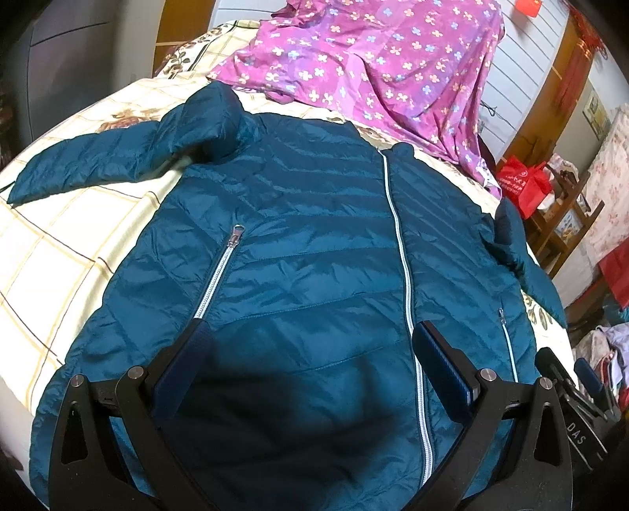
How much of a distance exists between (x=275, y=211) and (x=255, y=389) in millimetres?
172

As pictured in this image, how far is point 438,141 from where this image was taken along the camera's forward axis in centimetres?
87.9

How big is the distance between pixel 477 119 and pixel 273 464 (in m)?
1.24

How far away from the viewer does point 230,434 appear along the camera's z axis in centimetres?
10.7

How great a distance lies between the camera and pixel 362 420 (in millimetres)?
134

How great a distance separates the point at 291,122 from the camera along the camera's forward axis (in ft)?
1.35

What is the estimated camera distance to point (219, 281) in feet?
0.58

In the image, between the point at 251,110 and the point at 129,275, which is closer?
the point at 129,275

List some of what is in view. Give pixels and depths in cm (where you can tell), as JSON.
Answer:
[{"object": "purple sheet", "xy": [374, 59], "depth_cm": 72.6}, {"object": "bed", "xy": [59, 244]}]

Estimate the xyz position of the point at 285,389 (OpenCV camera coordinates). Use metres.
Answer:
(-0.016, 0.083, 0.136)

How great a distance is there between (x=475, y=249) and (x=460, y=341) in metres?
0.22

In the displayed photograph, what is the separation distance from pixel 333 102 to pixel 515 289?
0.77 m

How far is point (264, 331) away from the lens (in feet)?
0.53

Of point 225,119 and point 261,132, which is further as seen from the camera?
point 261,132

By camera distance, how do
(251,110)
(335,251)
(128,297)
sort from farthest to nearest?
(251,110), (335,251), (128,297)

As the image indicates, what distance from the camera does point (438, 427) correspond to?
5.38 inches

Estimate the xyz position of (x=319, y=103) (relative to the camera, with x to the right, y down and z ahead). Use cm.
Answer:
(2.4, -50.9, 68.2)

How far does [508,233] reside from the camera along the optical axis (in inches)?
13.93
